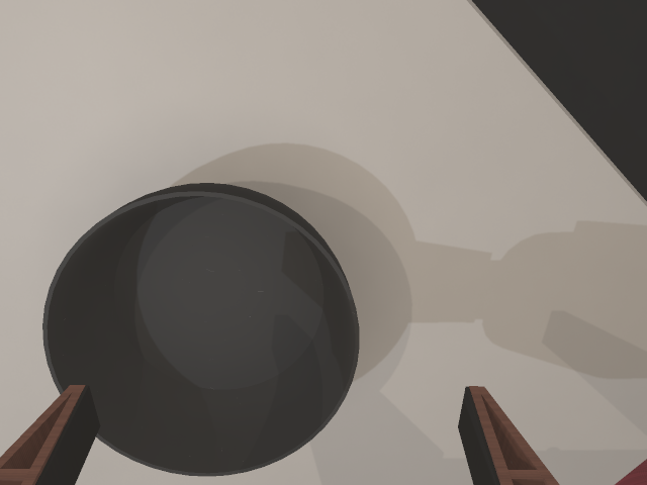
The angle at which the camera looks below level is 73 degrees.
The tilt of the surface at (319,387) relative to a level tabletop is 81 degrees.
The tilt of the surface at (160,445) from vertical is 2 degrees.
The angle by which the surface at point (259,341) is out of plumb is 90 degrees.
